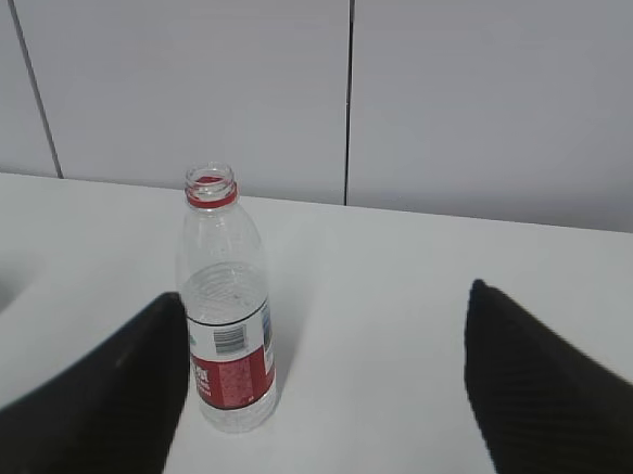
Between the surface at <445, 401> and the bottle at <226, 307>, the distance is 21.9 centimetres.
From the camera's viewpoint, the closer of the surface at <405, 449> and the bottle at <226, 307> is the bottle at <226, 307>.
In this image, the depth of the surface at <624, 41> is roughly 55.4 centimetres.
